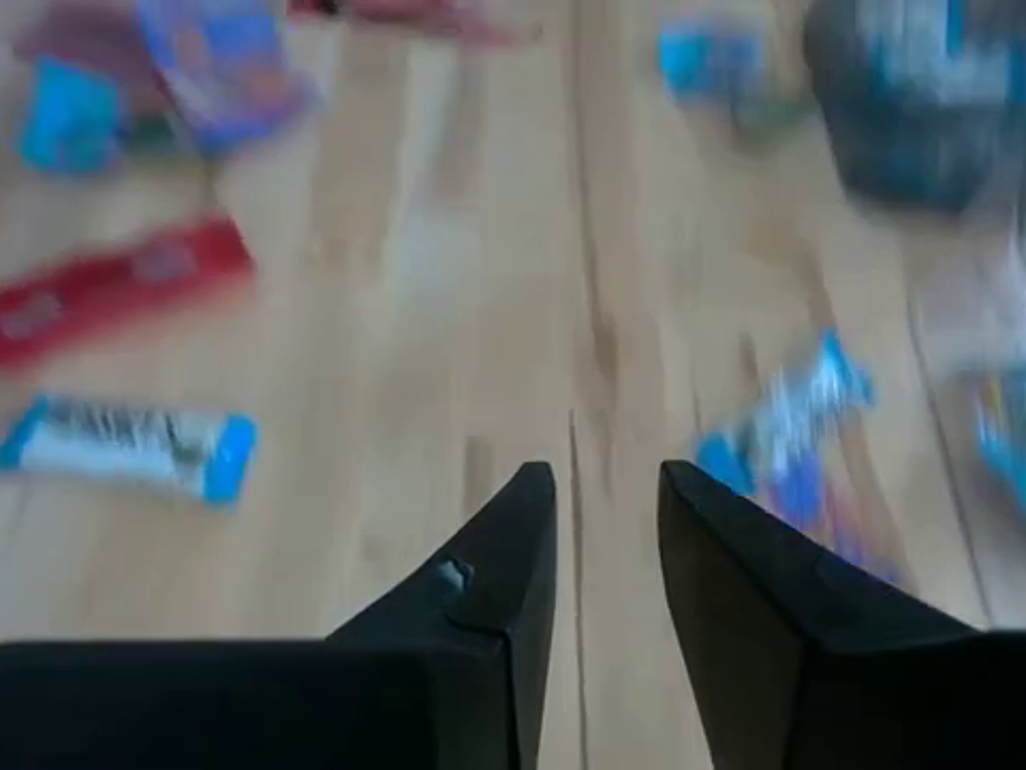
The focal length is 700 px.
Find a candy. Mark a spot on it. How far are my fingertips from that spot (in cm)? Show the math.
Where the fingertips would meet: at (624, 497), depth ≈ 10.9 cm
Candy: at (163, 448), depth ≈ 26.6 cm
Ahead = object depth - fingertip depth = 26.6 - 10.9 = 15.7 cm
Right of the fingertips ≈ -16.1 cm
Down from the fingertips ≈ 0.8 cm
Distance = √(ahead² + right² + down²) = √(15.7² + (-16.1)² + 0.8²) = 22.5 cm
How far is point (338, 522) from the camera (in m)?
0.27
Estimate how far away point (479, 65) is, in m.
0.41
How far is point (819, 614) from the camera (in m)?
0.06
